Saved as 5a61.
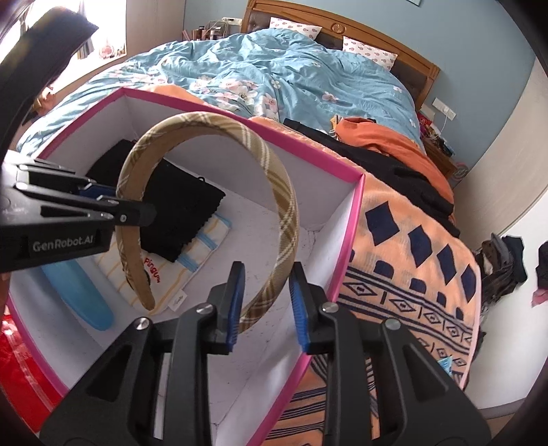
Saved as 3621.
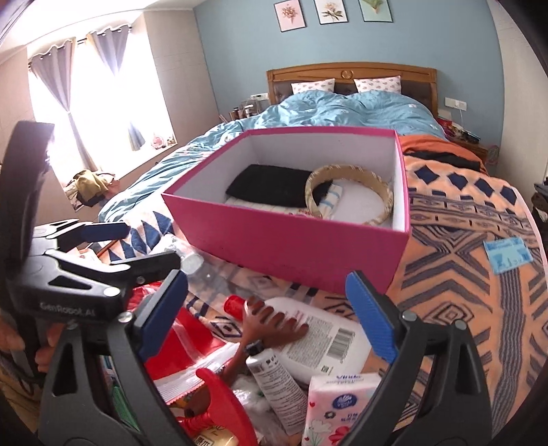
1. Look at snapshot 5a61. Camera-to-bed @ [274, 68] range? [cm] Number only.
75.8
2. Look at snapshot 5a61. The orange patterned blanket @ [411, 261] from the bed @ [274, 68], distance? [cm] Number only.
88.4
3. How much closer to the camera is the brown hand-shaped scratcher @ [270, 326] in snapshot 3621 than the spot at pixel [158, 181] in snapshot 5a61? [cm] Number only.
5.0
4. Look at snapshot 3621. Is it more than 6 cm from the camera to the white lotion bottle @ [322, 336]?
yes
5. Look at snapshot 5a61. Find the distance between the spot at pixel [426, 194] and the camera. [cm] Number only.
38.7
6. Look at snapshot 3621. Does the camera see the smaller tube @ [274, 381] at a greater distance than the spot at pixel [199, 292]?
no
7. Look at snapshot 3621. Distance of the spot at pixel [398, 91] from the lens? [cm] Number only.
127.6
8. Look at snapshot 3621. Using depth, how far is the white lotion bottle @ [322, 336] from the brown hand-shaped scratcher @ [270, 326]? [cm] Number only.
4.5
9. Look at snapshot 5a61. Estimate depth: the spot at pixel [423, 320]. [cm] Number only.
19.1
